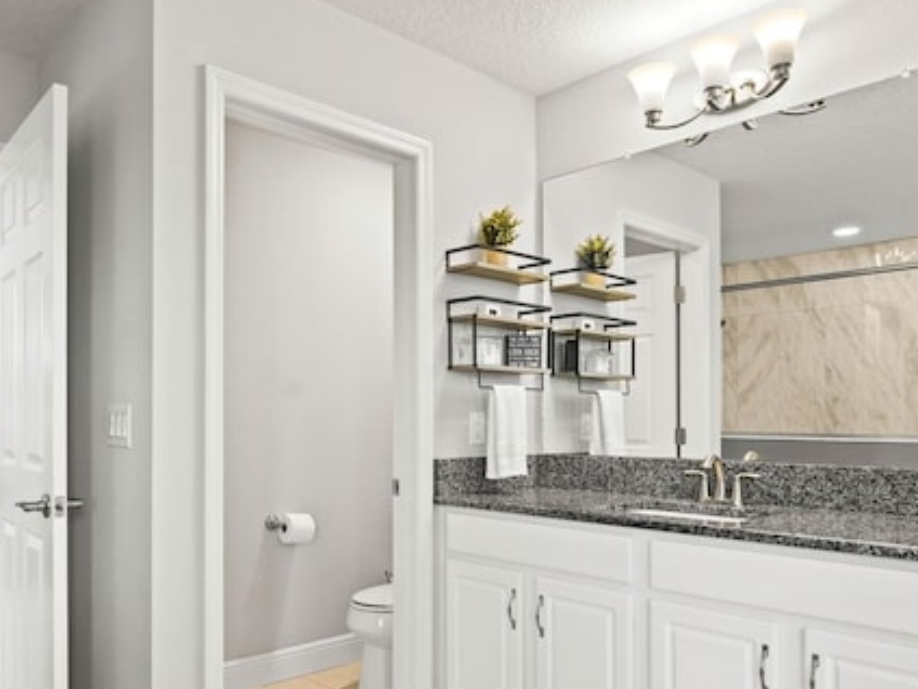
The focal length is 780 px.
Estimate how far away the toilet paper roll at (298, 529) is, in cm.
350.2
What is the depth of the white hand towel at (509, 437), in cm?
281.4
